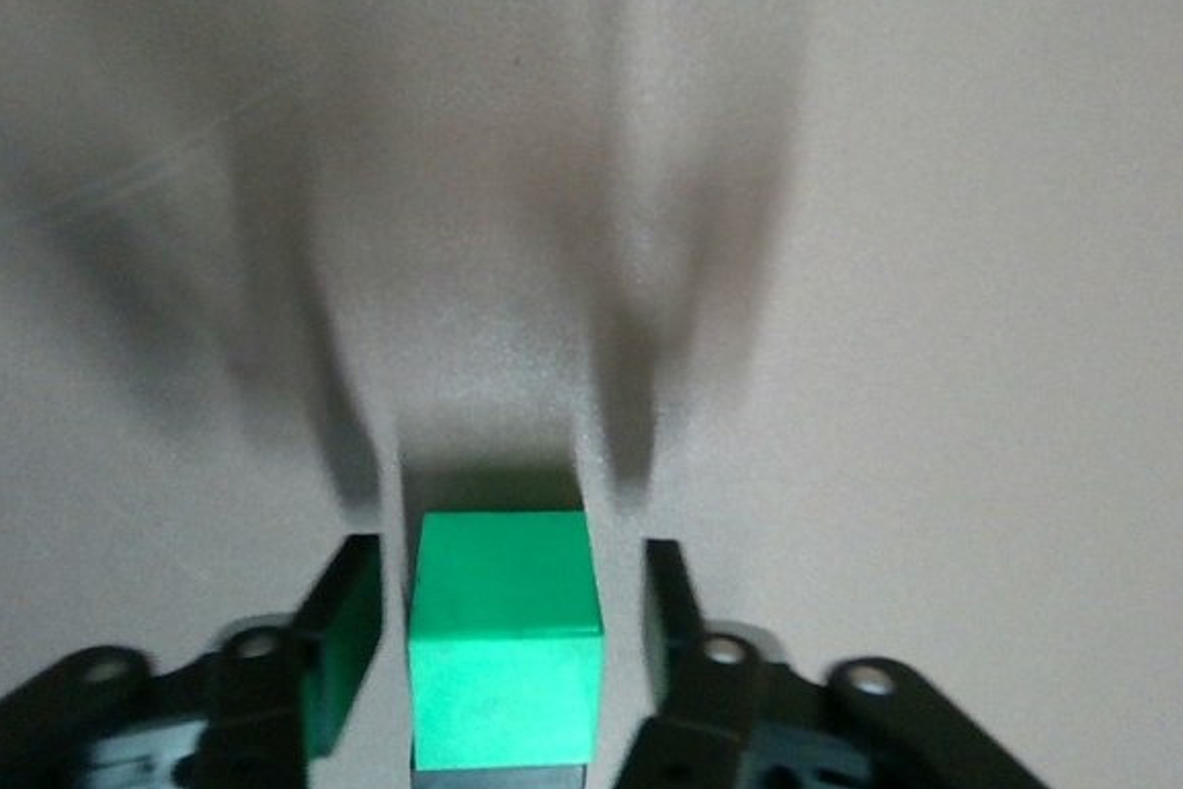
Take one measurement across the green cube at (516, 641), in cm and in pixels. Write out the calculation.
Real size ≈ 3.1 cm
Edges: (411, 641), (601, 641)
Size in pixels = 601 - 411 = 190 px
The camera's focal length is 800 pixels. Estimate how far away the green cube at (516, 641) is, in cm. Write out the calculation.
Depth = focal length * real size / size in pixels = 800 * 3.1 / 190 = 13.1 cm
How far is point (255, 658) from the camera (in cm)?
11.2
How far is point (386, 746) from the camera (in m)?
0.19
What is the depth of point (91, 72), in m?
0.12
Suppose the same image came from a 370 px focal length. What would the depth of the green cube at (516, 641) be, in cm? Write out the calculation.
Depth = focal length * real size / size in pixels = 370 * 3.1 / 190 = 6.0 cm
